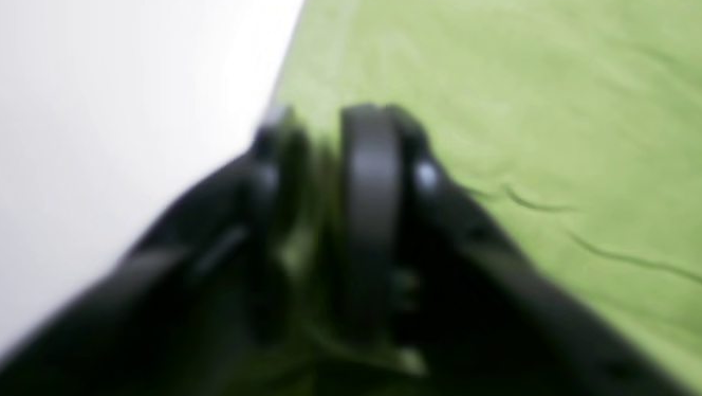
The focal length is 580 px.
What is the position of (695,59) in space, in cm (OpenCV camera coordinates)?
(13.1, -5.3, 22.2)

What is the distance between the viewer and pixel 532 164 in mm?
206

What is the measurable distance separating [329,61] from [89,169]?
88 mm

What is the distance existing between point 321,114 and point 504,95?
0.067 m

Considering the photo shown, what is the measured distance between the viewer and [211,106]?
192 mm

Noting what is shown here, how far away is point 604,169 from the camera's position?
0.687 ft

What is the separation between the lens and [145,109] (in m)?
0.189

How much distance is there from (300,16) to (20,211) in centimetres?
11.3

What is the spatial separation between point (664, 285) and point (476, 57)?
0.104 metres

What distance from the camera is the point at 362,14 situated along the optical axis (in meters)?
0.204

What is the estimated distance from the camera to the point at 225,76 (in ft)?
0.640

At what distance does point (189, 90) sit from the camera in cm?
19.2

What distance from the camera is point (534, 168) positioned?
206mm

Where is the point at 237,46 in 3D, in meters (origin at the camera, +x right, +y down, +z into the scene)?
(-0.040, -0.053, 0.198)

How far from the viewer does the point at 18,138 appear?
0.181 meters

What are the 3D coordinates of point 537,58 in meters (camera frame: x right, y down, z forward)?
(0.068, -0.051, 0.212)

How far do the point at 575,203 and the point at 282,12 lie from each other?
0.124 metres

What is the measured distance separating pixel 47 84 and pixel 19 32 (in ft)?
0.069
